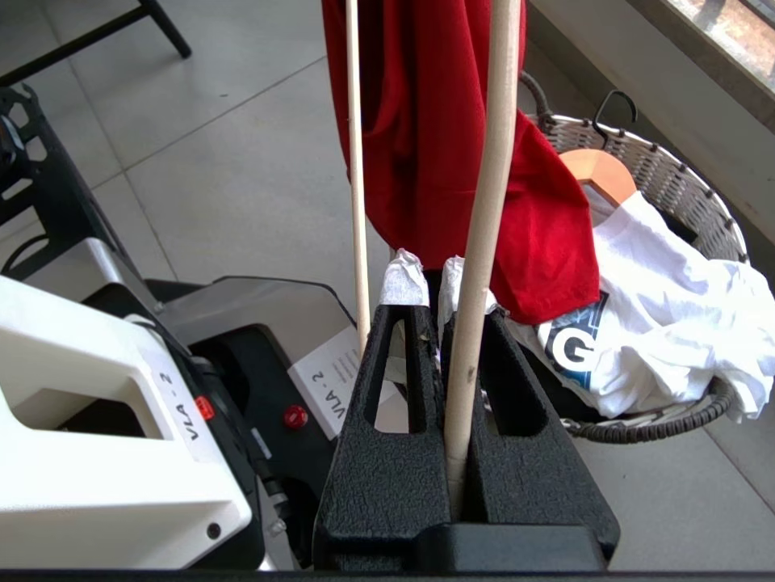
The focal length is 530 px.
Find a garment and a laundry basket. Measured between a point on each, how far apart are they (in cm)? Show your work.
Garment: pixel (681, 326), depth ≈ 48.8 cm
Laundry basket: pixel (671, 184), depth ≈ 57.6 cm
Gap in the image plane ≈ 15.4 cm
Depth gap = 57.6 − 48.8 = 8.8 cm
Total distance = √(gap in the image plane² + depth gap²) = √(15.4² + 8.8²) = 17.7 cm
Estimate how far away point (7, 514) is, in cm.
20.2
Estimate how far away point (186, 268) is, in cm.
97.1
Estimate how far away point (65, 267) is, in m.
0.444
